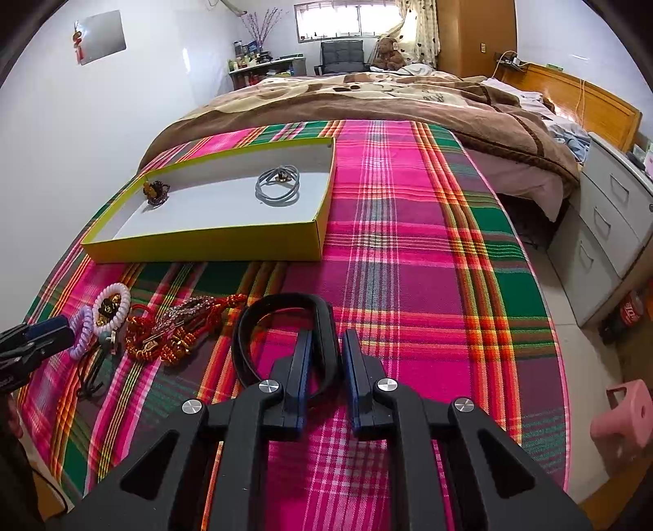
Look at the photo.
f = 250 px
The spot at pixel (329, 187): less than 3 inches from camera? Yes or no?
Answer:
No
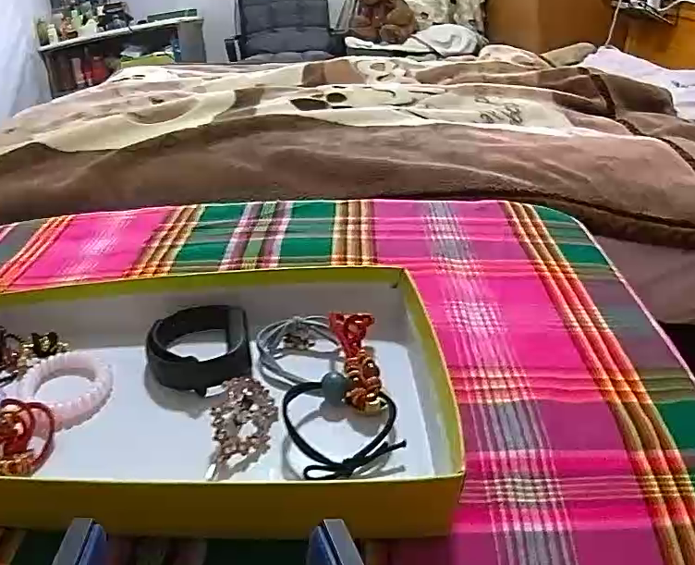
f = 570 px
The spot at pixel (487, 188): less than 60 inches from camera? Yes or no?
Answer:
Yes
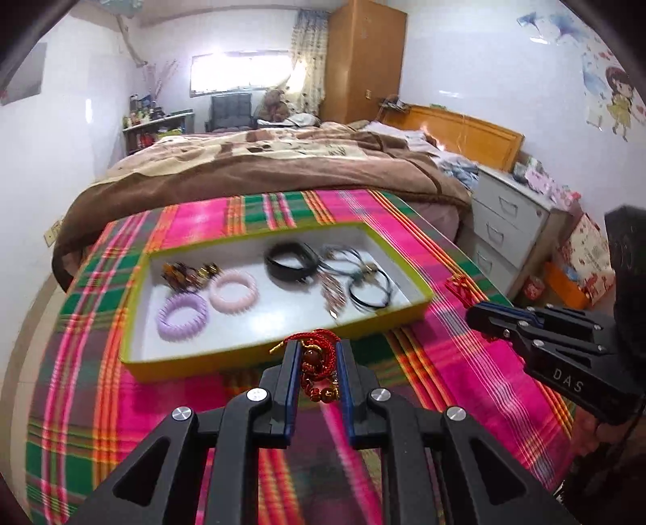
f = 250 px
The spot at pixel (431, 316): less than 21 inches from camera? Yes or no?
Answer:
Yes
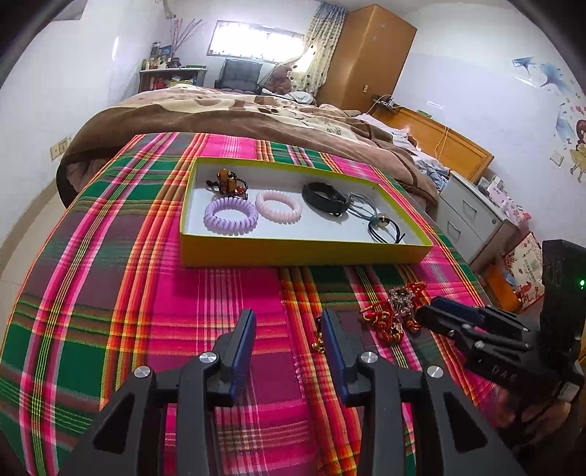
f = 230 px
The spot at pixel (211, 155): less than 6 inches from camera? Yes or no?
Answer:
No
